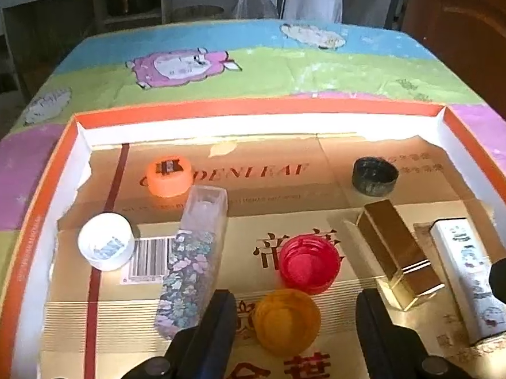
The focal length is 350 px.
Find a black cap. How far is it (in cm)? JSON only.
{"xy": [376, 177], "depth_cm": 22.4}
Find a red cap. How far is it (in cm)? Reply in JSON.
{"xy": [310, 263], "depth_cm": 17.8}
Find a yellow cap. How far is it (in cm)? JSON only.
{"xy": [287, 318], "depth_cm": 15.5}
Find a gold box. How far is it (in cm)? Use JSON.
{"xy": [398, 254], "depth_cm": 17.5}
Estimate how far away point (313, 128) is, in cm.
27.0
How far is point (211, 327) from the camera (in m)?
0.10
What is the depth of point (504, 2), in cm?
57.9
